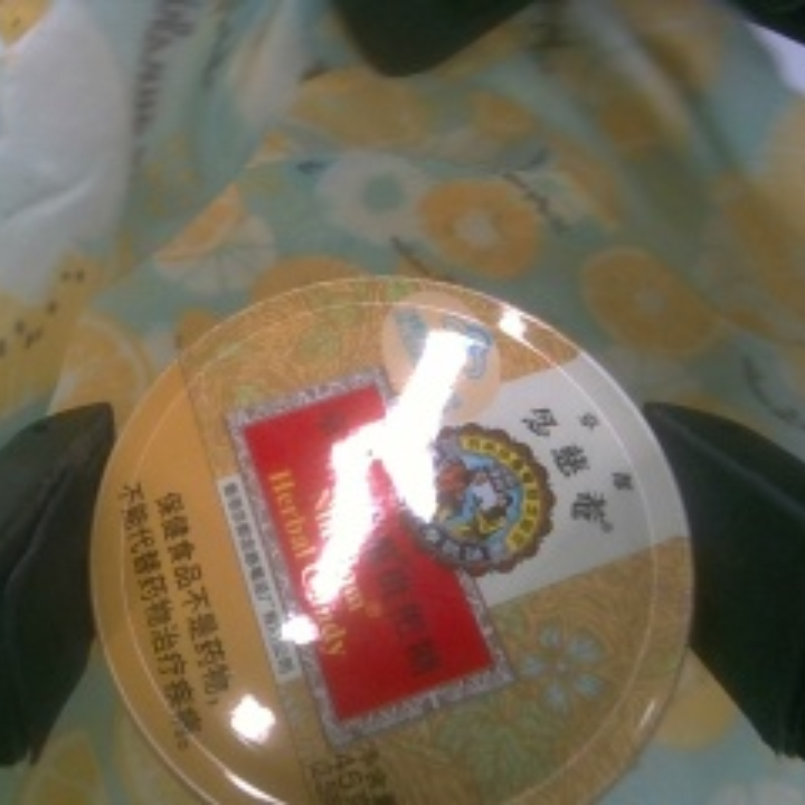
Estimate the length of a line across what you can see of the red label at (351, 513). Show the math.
Actual size ≈ 3.1 cm
Opposite edges: (314, 405), (415, 693)
Size in the image = √((415 - 314)² + (693 - 405)²) = 305 px
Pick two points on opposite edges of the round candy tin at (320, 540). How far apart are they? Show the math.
Actual size ≈ 6.0 cm
Opposite edges: (95, 540), (685, 540)
Size in the image = 685 - 95 = 590 px
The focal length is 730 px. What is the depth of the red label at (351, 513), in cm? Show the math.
Distance from the camera = focal length × actual size / size in the image = 730 × 3.1 / 305 = 7.4 cm
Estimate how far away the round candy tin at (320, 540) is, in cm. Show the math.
Distance from the camera = focal length × actual size / size in the image = 730 × 6.0 / 590 = 7.4 cm
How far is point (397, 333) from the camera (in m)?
0.083
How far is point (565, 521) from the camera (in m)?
0.074
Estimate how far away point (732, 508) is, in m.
0.075
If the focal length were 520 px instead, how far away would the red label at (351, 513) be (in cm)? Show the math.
Distance from the camera = focal length × actual size / size in the image = 520 × 3.1 / 305 = 5.3 cm
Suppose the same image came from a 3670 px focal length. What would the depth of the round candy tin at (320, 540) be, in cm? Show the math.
Distance from the camera = focal length × actual size / size in the image = 3670 × 6.0 / 590 = 37.3 cm
